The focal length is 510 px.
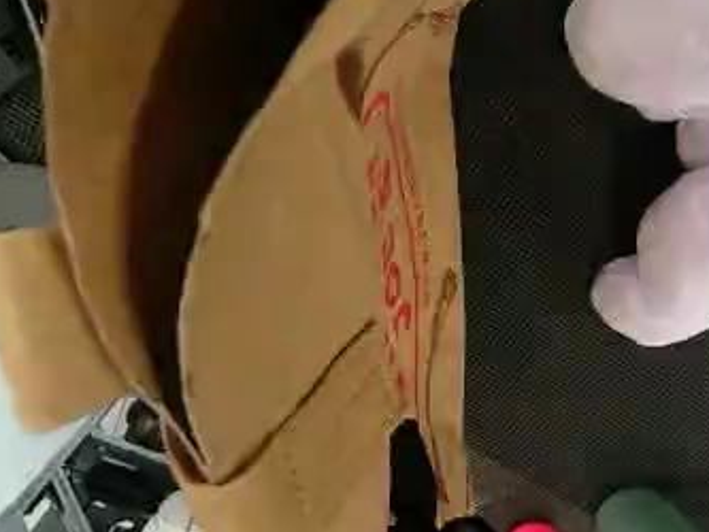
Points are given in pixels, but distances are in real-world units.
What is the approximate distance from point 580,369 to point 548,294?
0.263ft

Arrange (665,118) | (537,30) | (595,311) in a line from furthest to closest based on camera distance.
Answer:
(595,311) → (537,30) → (665,118)

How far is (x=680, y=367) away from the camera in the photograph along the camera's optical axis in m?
0.442

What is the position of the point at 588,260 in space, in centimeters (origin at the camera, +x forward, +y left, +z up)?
(41.7, -19.0, 0.3)

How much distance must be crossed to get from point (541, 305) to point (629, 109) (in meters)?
0.159

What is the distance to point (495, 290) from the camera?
42.3cm

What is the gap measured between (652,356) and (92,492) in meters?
0.795

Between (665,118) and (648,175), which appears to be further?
(648,175)

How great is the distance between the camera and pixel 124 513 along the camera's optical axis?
2.523ft

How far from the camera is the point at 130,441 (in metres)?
0.827

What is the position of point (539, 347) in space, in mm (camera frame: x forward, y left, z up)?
(439, -161, -73)

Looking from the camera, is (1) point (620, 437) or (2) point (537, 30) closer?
(2) point (537, 30)

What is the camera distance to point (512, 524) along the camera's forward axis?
1.625 ft

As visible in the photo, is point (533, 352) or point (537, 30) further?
point (533, 352)

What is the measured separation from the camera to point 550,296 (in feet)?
1.395

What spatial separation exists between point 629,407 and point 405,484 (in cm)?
39.8

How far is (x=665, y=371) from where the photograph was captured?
1.456ft

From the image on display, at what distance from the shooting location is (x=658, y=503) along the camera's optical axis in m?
0.454

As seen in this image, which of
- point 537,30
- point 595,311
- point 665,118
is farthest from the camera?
point 595,311

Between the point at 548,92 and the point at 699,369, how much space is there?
0.278m

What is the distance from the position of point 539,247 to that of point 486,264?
0.044 meters

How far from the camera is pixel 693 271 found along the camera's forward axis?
319mm

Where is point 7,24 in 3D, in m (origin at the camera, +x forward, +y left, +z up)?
(0.360, 0.237, 0.164)
